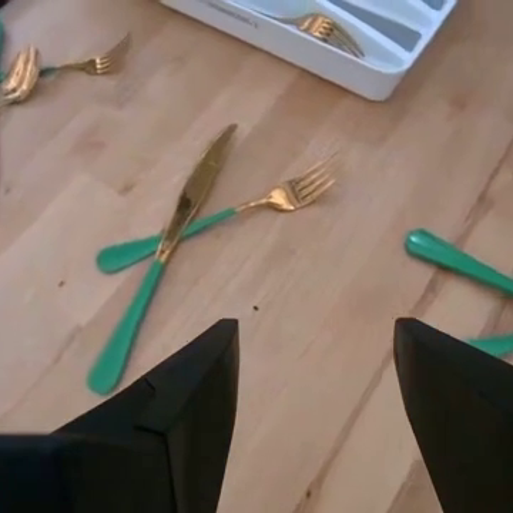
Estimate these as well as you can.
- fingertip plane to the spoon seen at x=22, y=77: 34.4 centimeters
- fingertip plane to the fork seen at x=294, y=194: 26.2 centimeters
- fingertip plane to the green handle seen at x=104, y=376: 16.8 centimeters
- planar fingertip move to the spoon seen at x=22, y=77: 23.5 centimeters left, 7.0 centimeters up
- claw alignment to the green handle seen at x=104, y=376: 12.3 centimeters left, 12.4 centimeters down
